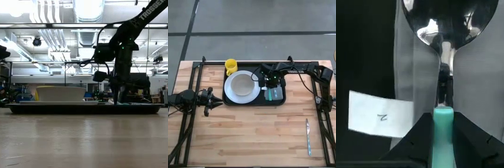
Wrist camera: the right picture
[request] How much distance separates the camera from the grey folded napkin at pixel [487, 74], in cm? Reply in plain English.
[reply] Somewhere near 10.7 cm.
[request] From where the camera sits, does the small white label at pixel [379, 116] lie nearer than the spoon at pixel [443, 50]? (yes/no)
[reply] No
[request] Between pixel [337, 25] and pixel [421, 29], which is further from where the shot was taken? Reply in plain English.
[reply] Pixel [337, 25] is more distant.
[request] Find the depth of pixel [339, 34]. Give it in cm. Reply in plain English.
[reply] Estimated at 11.4 cm.
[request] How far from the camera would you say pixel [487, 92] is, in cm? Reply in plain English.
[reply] I'd estimate 11.1 cm.
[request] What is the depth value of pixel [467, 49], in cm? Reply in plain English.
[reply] Around 10.4 cm.
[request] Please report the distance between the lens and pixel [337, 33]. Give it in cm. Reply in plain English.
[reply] Close to 11.4 cm.
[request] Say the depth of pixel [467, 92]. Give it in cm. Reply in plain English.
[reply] Its depth is about 11.3 cm.
